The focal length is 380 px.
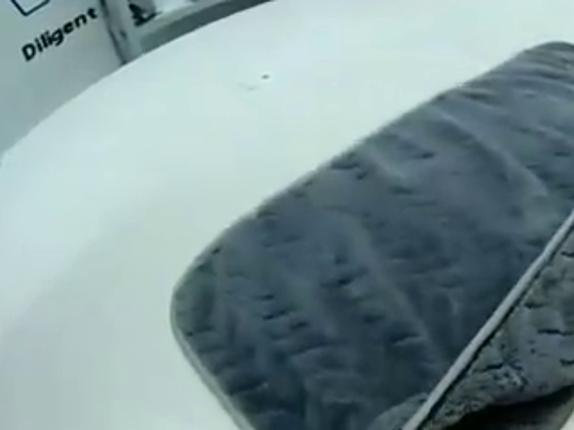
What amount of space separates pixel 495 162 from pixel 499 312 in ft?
0.50

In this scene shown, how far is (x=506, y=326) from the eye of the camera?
0.576 ft

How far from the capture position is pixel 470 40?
0.52m

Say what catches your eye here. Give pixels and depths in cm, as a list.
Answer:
- white counter (140, 196): 37.8 cm
- towel (391, 267): 22.8 cm

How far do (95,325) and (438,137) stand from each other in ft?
1.08

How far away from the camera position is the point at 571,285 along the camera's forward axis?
18.3 cm

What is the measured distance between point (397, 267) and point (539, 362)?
0.10 m

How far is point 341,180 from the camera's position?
30.1 centimetres

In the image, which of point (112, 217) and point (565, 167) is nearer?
point (565, 167)

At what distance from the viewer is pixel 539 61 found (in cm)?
43.0

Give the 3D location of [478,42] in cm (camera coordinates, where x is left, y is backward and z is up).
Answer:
(-27.9, -50.9, 29.2)

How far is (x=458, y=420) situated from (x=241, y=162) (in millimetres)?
294

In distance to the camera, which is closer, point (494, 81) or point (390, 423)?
point (390, 423)

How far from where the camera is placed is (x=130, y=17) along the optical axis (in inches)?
68.23

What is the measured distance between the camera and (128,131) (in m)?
0.52

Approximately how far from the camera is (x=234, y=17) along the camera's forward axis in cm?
96.5

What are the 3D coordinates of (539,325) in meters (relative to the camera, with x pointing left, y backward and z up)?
(-0.139, -0.171, -0.058)

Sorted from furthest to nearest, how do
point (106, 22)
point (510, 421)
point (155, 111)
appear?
point (106, 22), point (155, 111), point (510, 421)
